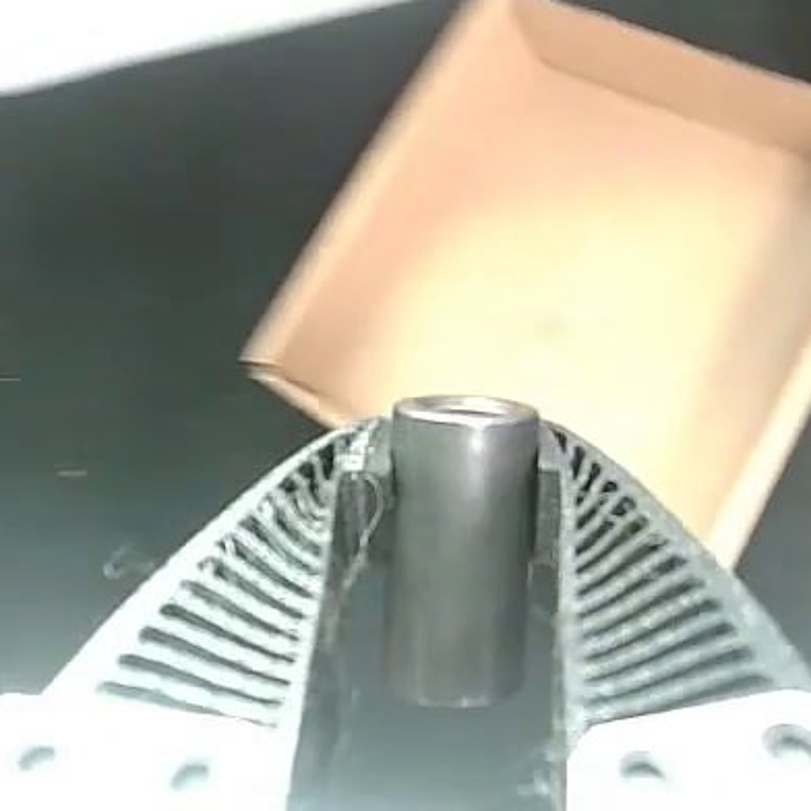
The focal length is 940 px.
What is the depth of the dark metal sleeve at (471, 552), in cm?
12.8
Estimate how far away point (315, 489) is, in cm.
11.4
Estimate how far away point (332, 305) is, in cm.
32.3
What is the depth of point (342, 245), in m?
0.320
